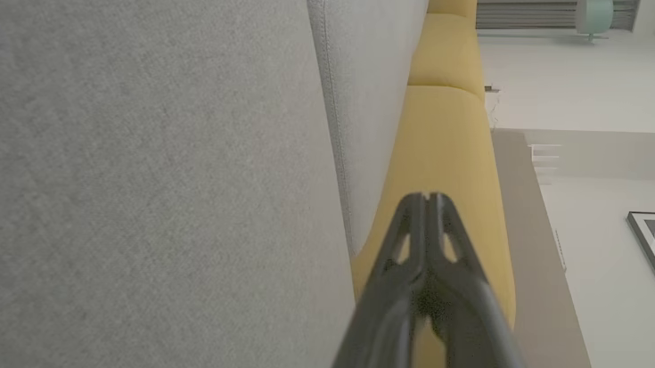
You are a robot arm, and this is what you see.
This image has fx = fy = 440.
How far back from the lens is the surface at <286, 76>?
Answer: roughly 1.1 ft
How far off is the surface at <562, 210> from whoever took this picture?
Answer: roughly 6.0 ft
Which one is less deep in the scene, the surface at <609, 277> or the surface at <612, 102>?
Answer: the surface at <609, 277>
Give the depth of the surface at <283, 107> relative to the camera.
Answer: roughly 1.1 ft
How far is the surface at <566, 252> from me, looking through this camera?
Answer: roughly 5.3 ft
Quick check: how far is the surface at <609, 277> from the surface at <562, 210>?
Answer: roughly 1.4 ft
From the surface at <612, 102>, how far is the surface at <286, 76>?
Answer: roughly 8.0 ft
